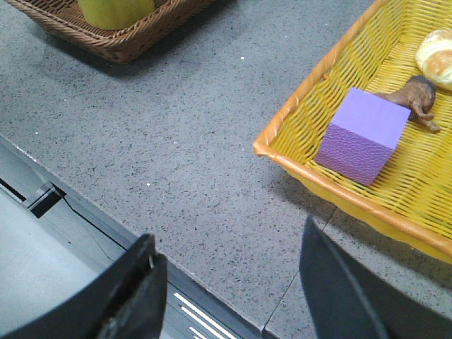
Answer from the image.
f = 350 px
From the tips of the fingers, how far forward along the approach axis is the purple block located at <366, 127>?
around 8.3 inches
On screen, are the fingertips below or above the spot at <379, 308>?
above
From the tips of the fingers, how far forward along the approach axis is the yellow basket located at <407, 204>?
around 8.1 inches
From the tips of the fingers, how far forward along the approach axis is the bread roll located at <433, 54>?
around 13.6 inches
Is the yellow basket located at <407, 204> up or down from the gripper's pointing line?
down
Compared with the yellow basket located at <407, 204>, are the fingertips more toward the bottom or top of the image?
bottom
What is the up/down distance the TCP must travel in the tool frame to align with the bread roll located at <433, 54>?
1.7 inches up
